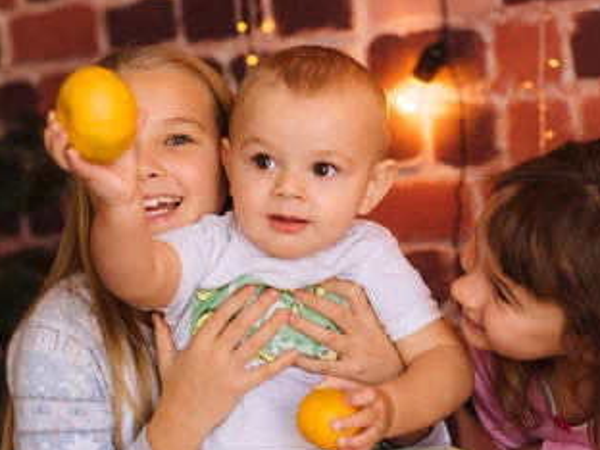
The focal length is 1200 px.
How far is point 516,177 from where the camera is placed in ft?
4.99

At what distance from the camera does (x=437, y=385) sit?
150 cm

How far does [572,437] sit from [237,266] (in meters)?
0.51

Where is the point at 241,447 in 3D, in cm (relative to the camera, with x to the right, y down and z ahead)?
(-7, 27, 146)

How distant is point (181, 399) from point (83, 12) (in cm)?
134

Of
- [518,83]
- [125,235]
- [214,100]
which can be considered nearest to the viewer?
[125,235]

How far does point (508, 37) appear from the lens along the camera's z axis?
6.55 ft

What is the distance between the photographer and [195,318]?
5.02 ft

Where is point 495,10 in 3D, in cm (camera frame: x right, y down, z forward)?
(33, -36, 200)

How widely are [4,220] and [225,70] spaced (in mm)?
741

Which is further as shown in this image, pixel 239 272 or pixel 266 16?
pixel 266 16

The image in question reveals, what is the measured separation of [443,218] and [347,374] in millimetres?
686

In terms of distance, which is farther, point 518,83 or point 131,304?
point 518,83

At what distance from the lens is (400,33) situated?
210 centimetres

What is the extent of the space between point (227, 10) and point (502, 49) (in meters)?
0.59

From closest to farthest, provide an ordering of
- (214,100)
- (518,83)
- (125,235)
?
(125,235) < (214,100) < (518,83)

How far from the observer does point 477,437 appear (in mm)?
1935

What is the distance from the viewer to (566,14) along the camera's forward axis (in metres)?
1.93

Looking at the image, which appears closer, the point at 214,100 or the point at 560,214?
the point at 560,214

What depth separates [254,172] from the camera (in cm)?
150

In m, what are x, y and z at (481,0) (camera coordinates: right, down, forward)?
(0.30, -0.38, 2.01)

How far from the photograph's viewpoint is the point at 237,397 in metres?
1.45

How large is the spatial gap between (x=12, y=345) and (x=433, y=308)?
1.88 ft
